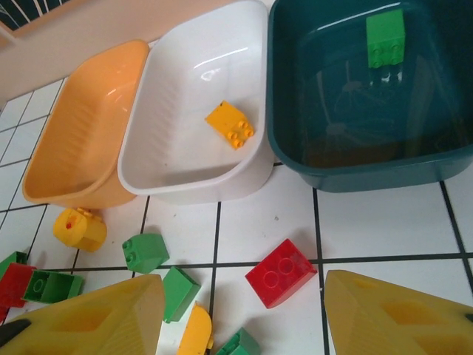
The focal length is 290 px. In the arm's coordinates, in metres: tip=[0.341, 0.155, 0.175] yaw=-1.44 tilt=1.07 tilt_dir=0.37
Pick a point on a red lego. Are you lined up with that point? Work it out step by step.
Red lego: at (281, 273)
Where the gripper would land if lowered vertically: (330, 328)
Gap right in the picture ≈ -0.027 m
Gap up in the picture ≈ 0.039 m
Picture right, in the arm's axes = (cos(yaw), sin(yaw)) = (cos(-1.44), sin(-1.44)) = (0.130, -0.991)
Picture up, in the arm's axes = (-sin(yaw), cos(yaw)) = (0.991, 0.130)
Move = gap right × picture right + gap up × picture up = -0.027 × (0.130, -0.991) + 0.039 × (0.991, 0.130) = (0.035, 0.032) m
New position = tip + move = (0.341, 0.155) + (0.035, 0.032) = (0.376, 0.187) m
Length of the move = √(0.035² + 0.032²) = 0.047 m
Lined up (within 0.02 m)? 0.047 ≥ 0.02, so no
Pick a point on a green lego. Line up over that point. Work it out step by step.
Green lego: at (384, 38)
Where the gripper would land if lowered vertically: (330, 328)
Gap right in the picture ≈ 0.100 m
Gap up in the picture ≈ 0.235 m
Picture right, in the arm's axes = (cos(yaw), sin(yaw)) = (cos(-1.44), sin(-1.44)) = (0.130, -0.991)
Picture up, in the arm's axes = (-sin(yaw), cos(yaw)) = (0.991, 0.130)
Move = gap right × picture right + gap up × picture up = 0.100 × (0.130, -0.991) + 0.235 × (0.991, 0.130) = (0.246, -0.069) m
New position = tip + move = (0.341, 0.155) + (0.246, -0.069) = (0.587, 0.086) m
Length of the move = √(0.246² + (-0.069)²) = 0.255 m
Already lined up (within 0.02 m)? 0.255 ≥ 0.02, so no
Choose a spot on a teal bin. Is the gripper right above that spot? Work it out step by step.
Teal bin: at (355, 111)
Where the gripper would land if lowered vertically: (330, 328)
Gap right in the picture ≈ 0.059 m
Gap up in the picture ≈ 0.188 m
Picture right, in the arm's axes = (cos(yaw), sin(yaw)) = (cos(-1.44), sin(-1.44)) = (0.130, -0.991)
Picture up, in the arm's axes = (-sin(yaw), cos(yaw)) = (0.991, 0.130)
Move = gap right × picture right + gap up × picture up = 0.059 × (0.130, -0.991) + 0.188 × (0.991, 0.130) = (0.194, -0.034) m
New position = tip + move = (0.341, 0.155) + (0.194, -0.034) = (0.535, 0.121) m
Length of the move = √(0.194² + (-0.034)²) = 0.197 m
Lined up (within 0.02 m)? 0.197 ≥ 0.02, so no
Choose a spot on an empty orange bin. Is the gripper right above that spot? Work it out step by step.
Empty orange bin: at (82, 141)
Where the gripper would land if lowered vertically: (330, 328)
Gap right in the picture ≈ -0.321 m
Gap up in the picture ≈ 0.269 m
Picture right, in the arm's axes = (cos(yaw), sin(yaw)) = (cos(-1.44), sin(-1.44)) = (0.130, -0.991)
Picture up, in the arm's axes = (-sin(yaw), cos(yaw)) = (0.991, 0.130)
Move = gap right × picture right + gap up × picture up = -0.321 × (0.130, -0.991) + 0.269 × (0.991, 0.130) = (0.225, 0.353) m
New position = tip + move = (0.341, 0.155) + (0.225, 0.353) = (0.566, 0.508) m
Length of the move = √(0.225² + 0.353²) = 0.419 m
Lined up (within 0.02 m)? 0.419 ≥ 0.02, so no
